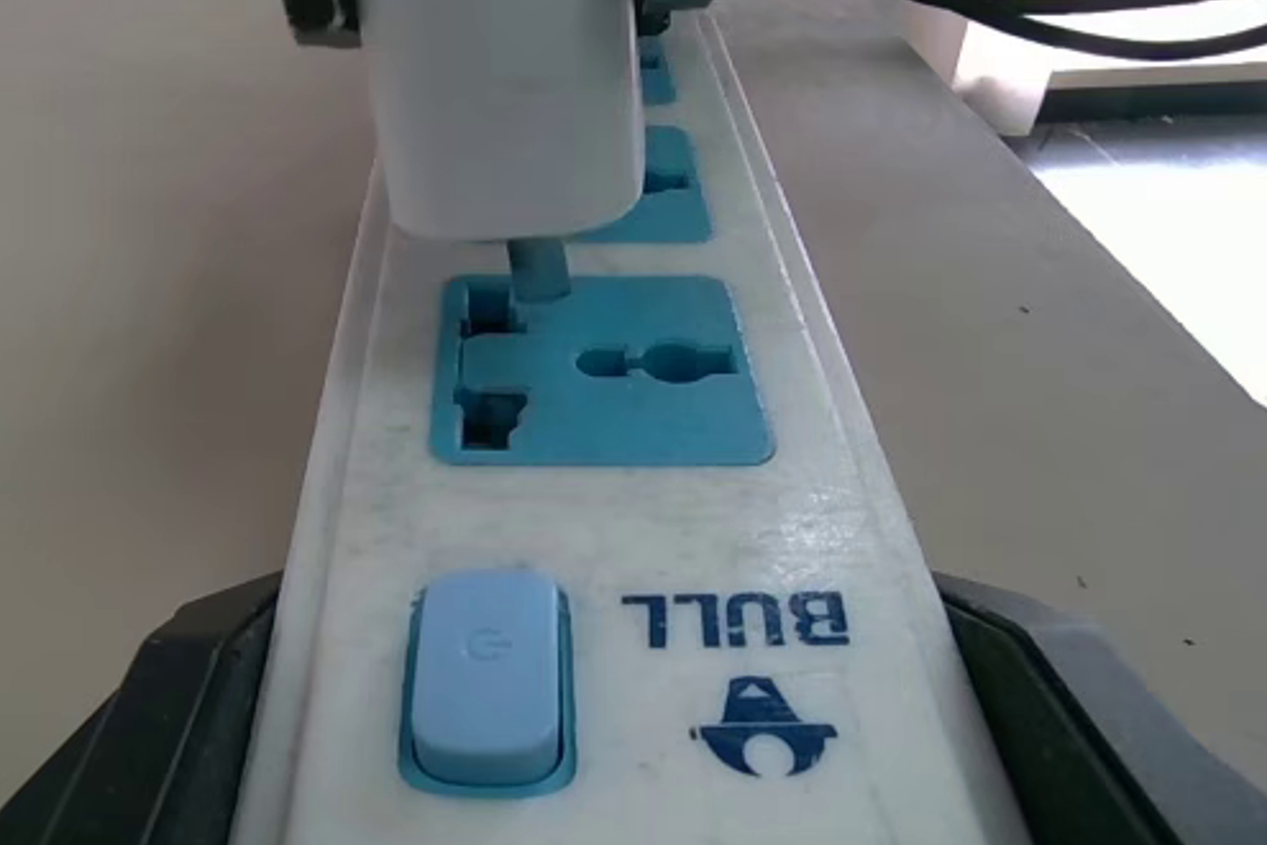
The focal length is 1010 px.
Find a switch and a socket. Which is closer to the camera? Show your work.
Switch: pixel (490, 674), depth ≈ 7.5 cm
Socket: pixel (600, 372), depth ≈ 11.1 cm
Depths: 7.5 < 11.1
Answer: switch
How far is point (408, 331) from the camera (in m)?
0.11
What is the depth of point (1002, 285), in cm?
17.0
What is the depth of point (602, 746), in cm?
7.4
